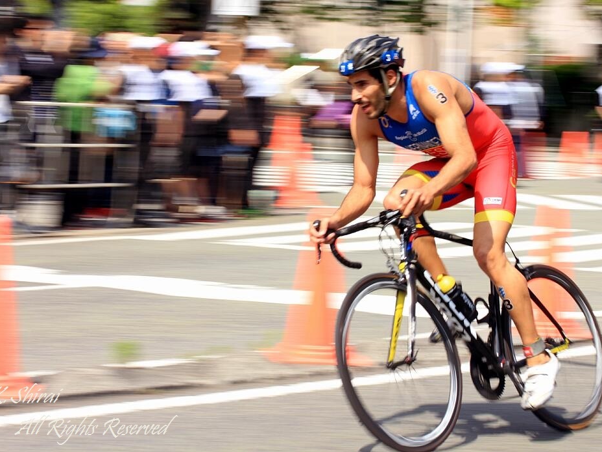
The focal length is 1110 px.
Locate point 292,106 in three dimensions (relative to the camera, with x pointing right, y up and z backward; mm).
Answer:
(-146, 1989, -18500)

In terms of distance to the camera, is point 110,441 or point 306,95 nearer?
point 110,441

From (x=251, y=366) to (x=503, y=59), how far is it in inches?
1006

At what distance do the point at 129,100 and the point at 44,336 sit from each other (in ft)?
17.5

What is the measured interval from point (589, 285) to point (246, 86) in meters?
5.07

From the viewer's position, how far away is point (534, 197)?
651 inches

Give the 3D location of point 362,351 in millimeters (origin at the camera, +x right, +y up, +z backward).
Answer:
(310, -625, -5566)

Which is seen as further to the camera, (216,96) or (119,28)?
(119,28)

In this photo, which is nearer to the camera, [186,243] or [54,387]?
[54,387]

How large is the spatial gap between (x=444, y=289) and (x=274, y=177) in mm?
10676

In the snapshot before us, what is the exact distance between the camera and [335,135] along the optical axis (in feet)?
67.3

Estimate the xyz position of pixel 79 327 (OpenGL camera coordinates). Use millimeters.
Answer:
(-1509, -692, -7584)

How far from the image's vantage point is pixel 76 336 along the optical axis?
7.30 metres

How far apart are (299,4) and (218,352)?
22397mm

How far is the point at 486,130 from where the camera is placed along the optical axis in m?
5.27

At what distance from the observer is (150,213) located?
12831 mm

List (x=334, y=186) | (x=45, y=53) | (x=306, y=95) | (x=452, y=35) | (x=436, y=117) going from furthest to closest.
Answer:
(x=452, y=35), (x=306, y=95), (x=334, y=186), (x=45, y=53), (x=436, y=117)

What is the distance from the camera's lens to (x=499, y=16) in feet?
95.1

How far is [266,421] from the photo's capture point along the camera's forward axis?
5.38m

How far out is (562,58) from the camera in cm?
3249

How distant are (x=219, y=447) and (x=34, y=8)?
18.7 m

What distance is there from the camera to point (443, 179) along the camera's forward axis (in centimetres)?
473

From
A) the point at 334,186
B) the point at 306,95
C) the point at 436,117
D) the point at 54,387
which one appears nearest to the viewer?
the point at 436,117
